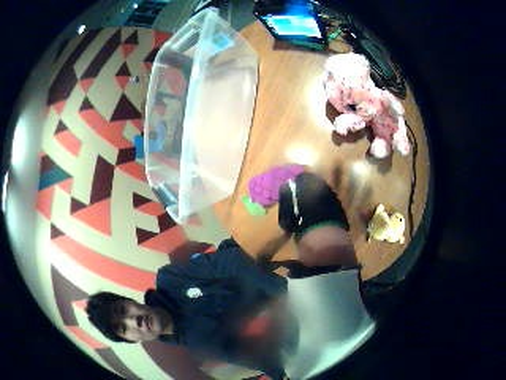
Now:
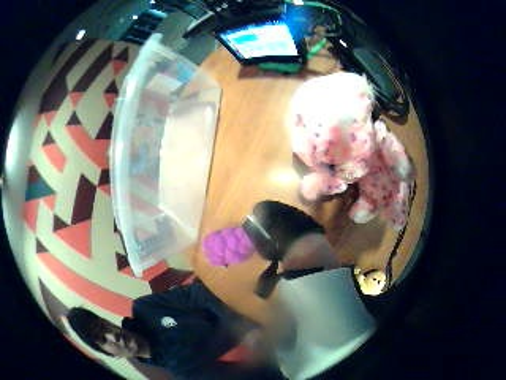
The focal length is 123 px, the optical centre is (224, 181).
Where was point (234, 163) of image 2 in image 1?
[275, 115]
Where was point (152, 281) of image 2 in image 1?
[172, 253]
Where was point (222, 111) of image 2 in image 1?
[261, 73]
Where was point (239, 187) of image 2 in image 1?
[280, 134]
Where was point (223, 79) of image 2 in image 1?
[260, 49]
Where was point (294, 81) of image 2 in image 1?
[320, 56]
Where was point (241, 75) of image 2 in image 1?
[275, 47]
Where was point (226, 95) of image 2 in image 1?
[264, 62]
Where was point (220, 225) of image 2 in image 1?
[262, 170]
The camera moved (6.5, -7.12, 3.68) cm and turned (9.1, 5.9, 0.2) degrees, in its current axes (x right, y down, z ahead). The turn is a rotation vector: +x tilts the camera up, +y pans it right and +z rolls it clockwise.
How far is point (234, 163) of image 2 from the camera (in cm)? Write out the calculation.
Same point in image 1: (275, 115)
Lens distortion: too large to triangulate
Depth by eye ≈ 22.6 cm
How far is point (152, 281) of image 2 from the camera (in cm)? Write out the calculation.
Same point in image 1: (172, 253)
Lens distortion: too large to triangulate
Depth by eye ≈ 83.5 cm
